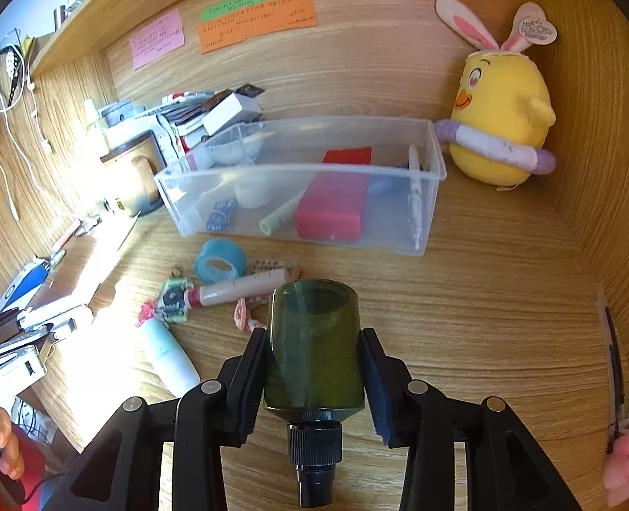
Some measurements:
Prompt: distance the dark green bottle at (314,347) and pixel (398,374)
In cm, please. Roughly is fine.
Response: 3 centimetres

Prompt: Now find how far pixel (295,102) is from pixel (92,346). In cm, please. Roughly is fine.
Response: 44 centimetres

Prompt: How far back from the lens is the dark green bottle at (314,347)? In cm, please. Roughly is fine.
Response: 10 centimetres

Prompt: I'd like the distance from the camera to pixel (435,364). In cm, please. Roughly is fine.
Response: 14 centimetres

